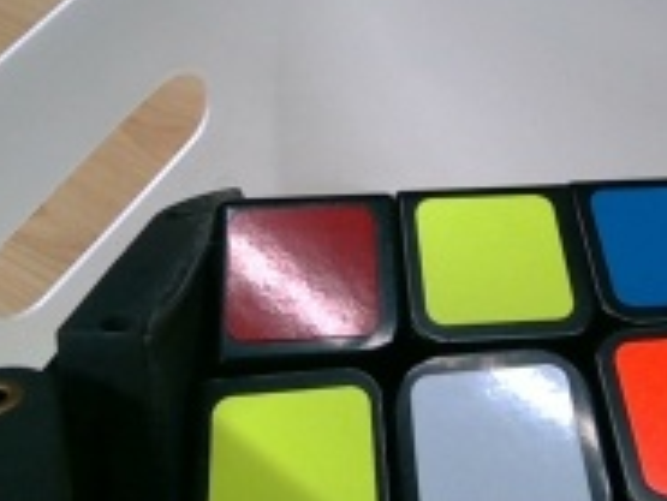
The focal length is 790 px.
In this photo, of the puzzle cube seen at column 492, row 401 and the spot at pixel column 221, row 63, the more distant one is the spot at pixel column 221, row 63.
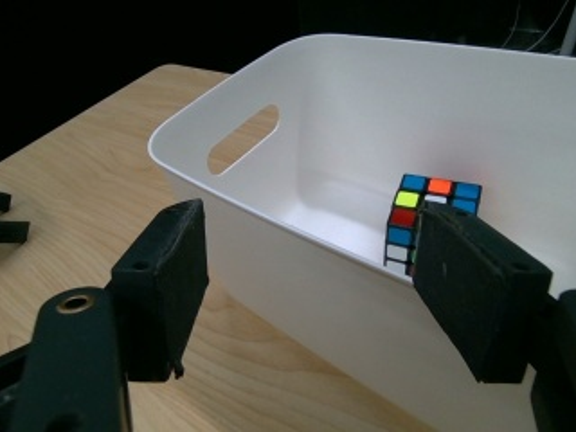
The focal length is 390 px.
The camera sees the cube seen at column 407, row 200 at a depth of 11.1 in.
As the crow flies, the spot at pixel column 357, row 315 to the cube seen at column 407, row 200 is 5.1 in.
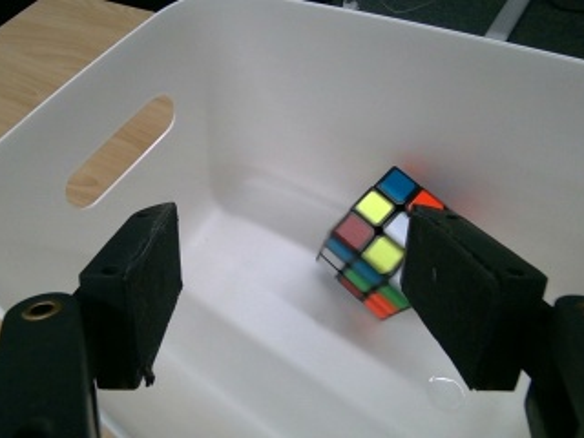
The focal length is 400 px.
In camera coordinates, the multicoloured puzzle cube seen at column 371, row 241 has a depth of 8.6 in.
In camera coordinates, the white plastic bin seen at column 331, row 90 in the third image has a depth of 8.7 in.
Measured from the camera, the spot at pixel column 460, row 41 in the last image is 6.7 in away.
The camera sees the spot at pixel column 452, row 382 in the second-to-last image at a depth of 6.7 in.
